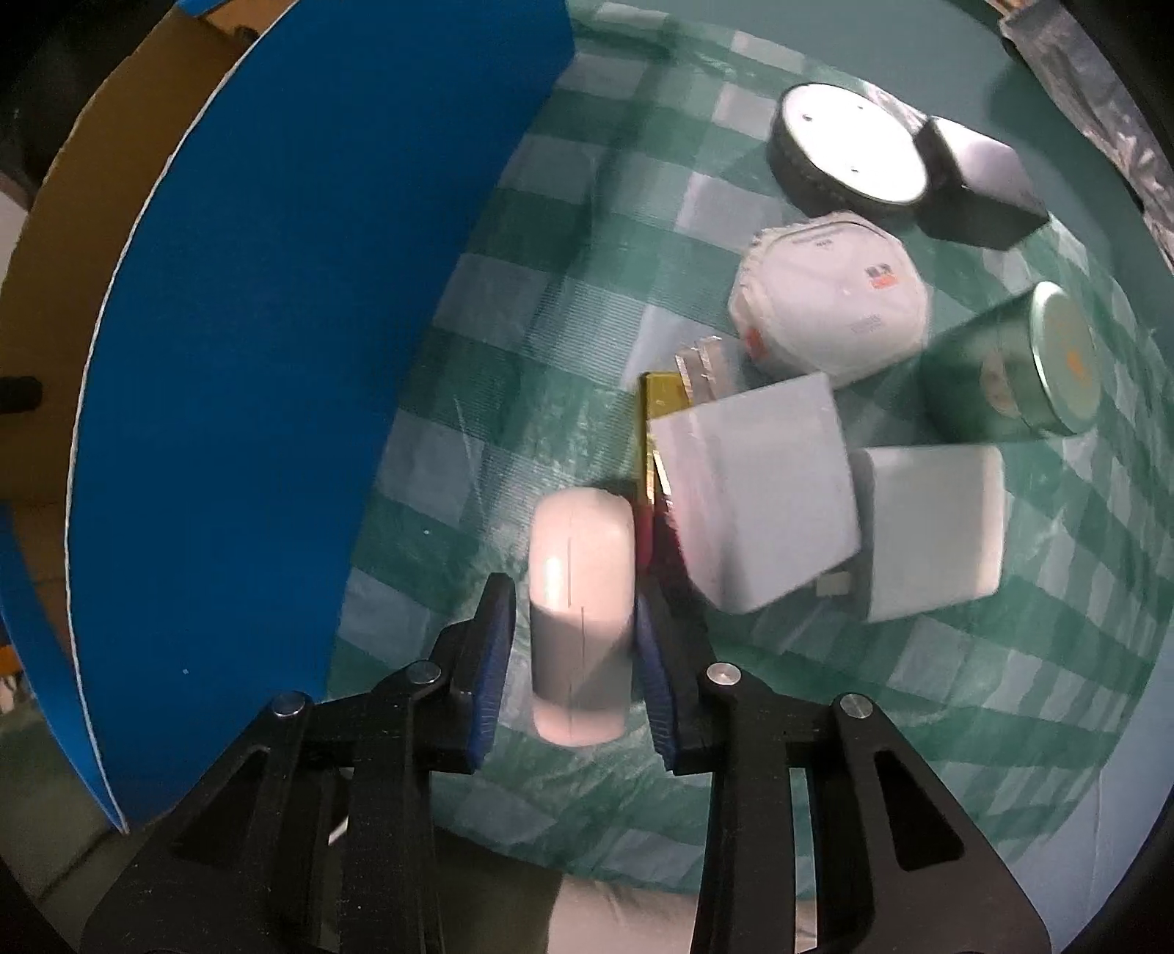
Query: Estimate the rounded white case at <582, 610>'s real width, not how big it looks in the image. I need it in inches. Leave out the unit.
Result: 0.9
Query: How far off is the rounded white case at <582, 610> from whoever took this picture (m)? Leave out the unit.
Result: 0.098
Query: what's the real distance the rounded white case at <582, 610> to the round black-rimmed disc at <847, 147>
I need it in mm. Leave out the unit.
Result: 168
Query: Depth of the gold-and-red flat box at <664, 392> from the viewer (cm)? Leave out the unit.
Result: 11.5
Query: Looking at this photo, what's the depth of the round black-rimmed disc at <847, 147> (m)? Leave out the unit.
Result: 0.100
